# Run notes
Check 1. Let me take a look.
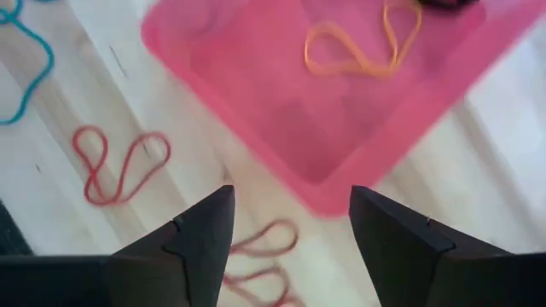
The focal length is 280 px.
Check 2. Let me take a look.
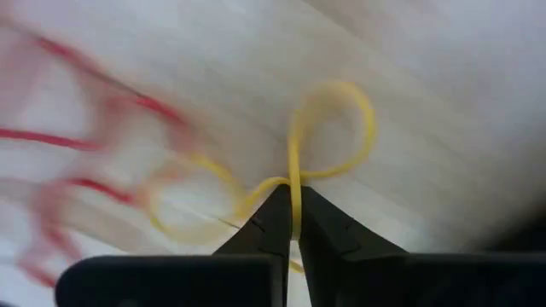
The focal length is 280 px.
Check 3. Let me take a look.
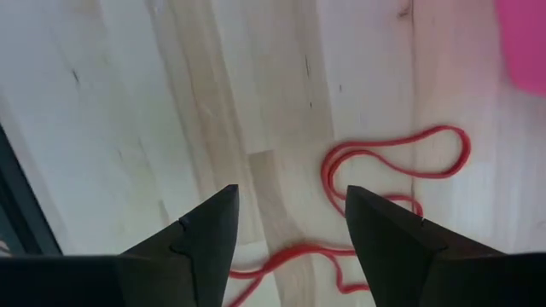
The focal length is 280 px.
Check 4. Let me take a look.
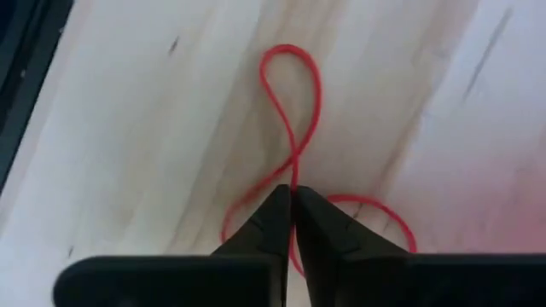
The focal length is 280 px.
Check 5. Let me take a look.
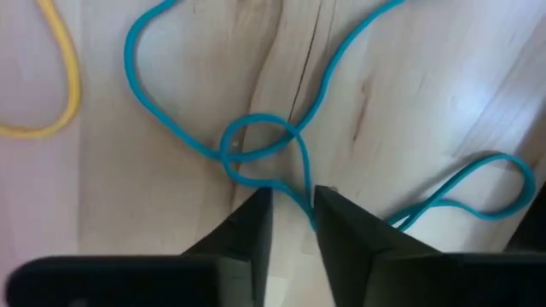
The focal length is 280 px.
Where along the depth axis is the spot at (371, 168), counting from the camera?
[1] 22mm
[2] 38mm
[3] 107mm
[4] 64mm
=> [3] 107mm
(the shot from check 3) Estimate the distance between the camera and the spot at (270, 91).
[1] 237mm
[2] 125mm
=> [2] 125mm
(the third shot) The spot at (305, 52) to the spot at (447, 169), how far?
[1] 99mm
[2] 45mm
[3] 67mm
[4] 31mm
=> [1] 99mm
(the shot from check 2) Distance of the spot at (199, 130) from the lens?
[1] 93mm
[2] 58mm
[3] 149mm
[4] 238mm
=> [1] 93mm
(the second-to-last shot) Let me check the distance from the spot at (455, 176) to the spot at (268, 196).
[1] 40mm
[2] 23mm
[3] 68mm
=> [3] 68mm
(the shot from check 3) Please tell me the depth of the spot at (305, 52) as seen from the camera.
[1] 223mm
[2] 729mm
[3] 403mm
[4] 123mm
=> [4] 123mm
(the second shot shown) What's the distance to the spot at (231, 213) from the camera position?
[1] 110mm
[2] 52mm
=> [1] 110mm
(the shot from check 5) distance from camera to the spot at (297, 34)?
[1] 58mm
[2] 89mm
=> [2] 89mm
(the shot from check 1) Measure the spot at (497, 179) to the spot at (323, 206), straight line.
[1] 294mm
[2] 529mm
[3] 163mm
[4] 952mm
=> [3] 163mm
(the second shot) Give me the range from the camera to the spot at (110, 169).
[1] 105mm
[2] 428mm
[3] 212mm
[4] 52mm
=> [1] 105mm
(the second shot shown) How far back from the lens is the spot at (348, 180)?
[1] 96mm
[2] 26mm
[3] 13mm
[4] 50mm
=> [1] 96mm
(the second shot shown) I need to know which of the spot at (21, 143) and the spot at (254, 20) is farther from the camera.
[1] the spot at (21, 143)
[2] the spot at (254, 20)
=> [1] the spot at (21, 143)
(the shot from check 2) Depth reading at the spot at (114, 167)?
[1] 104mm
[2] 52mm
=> [1] 104mm
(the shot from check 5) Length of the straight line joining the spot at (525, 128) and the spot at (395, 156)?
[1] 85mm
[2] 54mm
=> [2] 54mm
